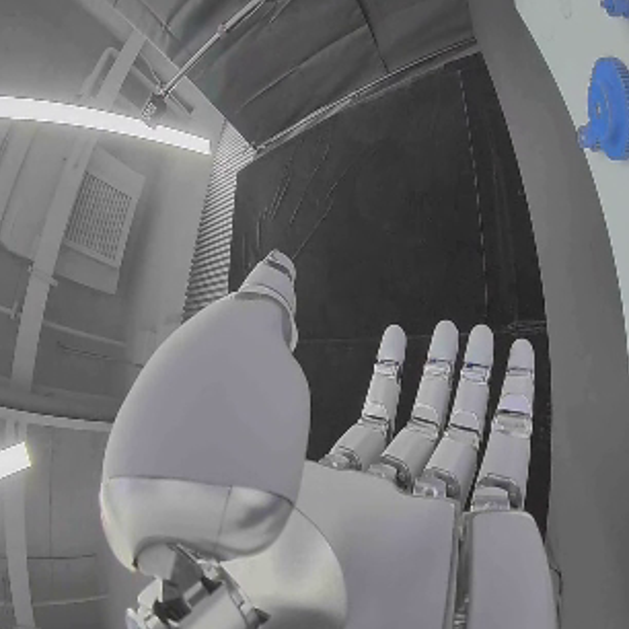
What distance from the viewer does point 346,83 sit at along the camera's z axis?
1.065 m

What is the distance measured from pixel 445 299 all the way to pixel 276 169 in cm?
95.7

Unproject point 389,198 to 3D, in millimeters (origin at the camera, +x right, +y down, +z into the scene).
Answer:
(247, -306, 874)

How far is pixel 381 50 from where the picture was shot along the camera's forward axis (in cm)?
92.0

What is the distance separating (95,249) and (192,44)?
150.8 cm

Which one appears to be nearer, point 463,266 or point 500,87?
point 500,87

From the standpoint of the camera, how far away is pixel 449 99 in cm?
77.2

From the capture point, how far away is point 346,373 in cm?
87.1

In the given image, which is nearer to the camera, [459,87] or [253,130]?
[459,87]

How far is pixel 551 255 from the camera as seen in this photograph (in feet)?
1.054

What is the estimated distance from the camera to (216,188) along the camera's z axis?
1808 millimetres

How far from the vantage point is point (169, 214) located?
197.6 centimetres

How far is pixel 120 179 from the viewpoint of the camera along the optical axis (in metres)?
1.791

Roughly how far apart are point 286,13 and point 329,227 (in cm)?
69.8

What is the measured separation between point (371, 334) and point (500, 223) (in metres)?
0.453

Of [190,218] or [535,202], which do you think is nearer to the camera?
[535,202]

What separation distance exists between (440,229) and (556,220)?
44.6 centimetres

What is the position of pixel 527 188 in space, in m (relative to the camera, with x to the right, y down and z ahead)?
(0.372, -0.174, 0.389)

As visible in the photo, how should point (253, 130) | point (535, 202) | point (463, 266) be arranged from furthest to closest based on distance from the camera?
point (253, 130), point (463, 266), point (535, 202)

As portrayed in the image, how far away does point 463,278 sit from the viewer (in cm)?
69.3

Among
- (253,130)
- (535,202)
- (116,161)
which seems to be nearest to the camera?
(535,202)

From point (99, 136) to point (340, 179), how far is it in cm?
191.5

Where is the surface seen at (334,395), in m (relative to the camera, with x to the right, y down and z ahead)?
(0.062, 0.207, 0.885)
